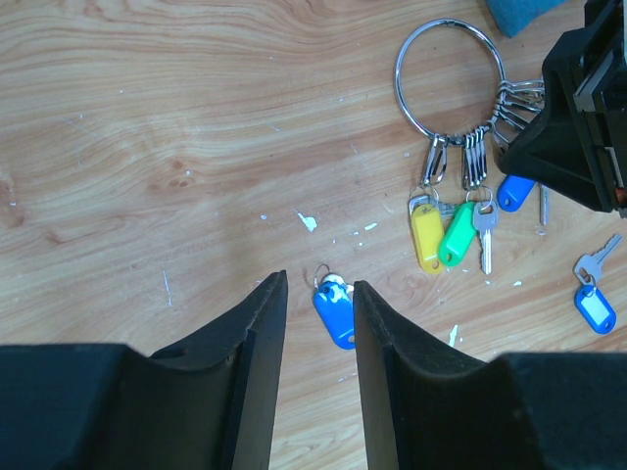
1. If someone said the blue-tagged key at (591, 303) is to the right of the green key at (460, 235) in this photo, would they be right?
yes
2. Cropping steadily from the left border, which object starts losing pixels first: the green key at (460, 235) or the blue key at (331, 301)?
the blue key
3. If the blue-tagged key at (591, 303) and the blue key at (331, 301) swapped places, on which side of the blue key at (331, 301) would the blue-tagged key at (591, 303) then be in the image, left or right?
left
